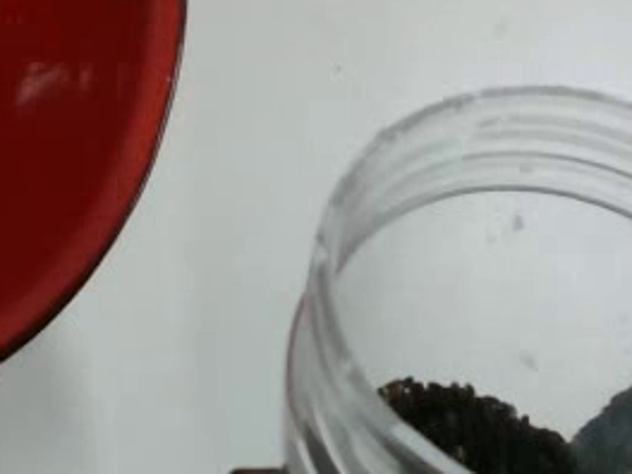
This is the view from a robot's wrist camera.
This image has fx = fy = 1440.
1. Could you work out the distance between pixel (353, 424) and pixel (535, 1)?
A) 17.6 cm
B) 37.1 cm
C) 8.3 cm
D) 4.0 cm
B) 37.1 cm
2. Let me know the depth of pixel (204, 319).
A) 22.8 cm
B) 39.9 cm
B) 39.9 cm
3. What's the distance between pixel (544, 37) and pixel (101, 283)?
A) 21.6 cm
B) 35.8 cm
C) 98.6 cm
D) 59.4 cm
A) 21.6 cm
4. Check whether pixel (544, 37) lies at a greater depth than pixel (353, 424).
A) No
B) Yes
B) Yes
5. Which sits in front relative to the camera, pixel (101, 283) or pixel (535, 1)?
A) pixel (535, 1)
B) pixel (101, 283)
B) pixel (101, 283)
